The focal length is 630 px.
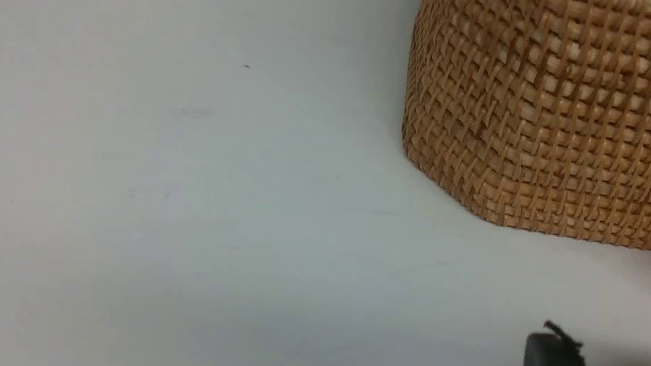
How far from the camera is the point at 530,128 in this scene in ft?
0.871

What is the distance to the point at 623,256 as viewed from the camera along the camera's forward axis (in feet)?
0.990

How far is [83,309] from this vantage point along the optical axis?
237mm

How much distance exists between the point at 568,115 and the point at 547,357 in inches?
7.14

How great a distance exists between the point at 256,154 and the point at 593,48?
0.161 meters

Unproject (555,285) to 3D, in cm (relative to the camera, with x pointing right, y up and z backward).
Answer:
(10.5, -4.7, -28.1)

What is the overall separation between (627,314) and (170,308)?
197 mm

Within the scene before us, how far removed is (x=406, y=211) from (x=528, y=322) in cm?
7.8

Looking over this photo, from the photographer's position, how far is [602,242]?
0.989ft

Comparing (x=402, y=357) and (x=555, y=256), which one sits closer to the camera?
(x=402, y=357)

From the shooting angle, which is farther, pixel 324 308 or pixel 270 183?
pixel 270 183

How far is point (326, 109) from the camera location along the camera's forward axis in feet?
1.158

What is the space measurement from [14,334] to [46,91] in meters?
0.142

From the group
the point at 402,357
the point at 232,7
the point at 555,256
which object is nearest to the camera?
the point at 402,357

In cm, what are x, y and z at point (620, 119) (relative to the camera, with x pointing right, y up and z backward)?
(12.1, 2.6, -25.5)

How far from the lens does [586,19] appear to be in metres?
0.230

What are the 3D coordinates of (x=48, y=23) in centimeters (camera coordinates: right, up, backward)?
(-15.1, 8.7, -36.9)

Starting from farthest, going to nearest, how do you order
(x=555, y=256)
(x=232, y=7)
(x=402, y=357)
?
1. (x=232, y=7)
2. (x=555, y=256)
3. (x=402, y=357)

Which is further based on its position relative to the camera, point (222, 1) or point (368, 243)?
point (222, 1)

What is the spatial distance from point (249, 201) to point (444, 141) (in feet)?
0.319

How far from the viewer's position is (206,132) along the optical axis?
322 mm

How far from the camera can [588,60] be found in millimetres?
240

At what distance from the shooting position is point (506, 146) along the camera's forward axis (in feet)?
0.902
